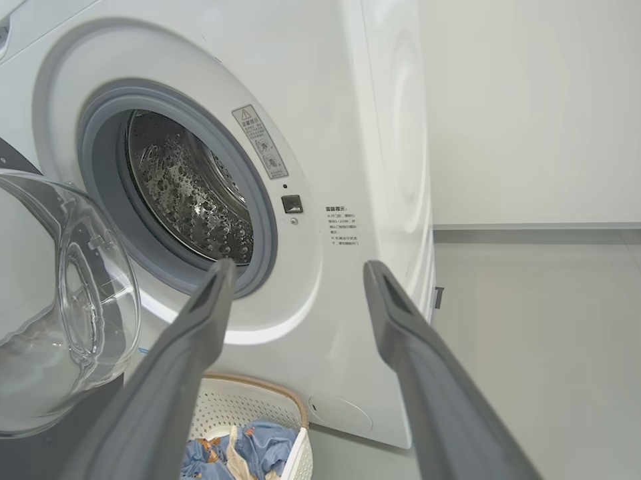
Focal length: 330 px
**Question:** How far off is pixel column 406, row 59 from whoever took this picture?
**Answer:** It's 44cm away.

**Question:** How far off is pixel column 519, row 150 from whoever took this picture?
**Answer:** It's 80cm away.

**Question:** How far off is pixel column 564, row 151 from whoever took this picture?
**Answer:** It's 77cm away.

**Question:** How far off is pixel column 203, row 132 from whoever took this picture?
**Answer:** It's 33cm away.

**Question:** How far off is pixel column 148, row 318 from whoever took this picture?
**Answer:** It's 57cm away.

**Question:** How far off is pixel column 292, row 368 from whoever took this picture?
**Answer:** It's 50cm away.

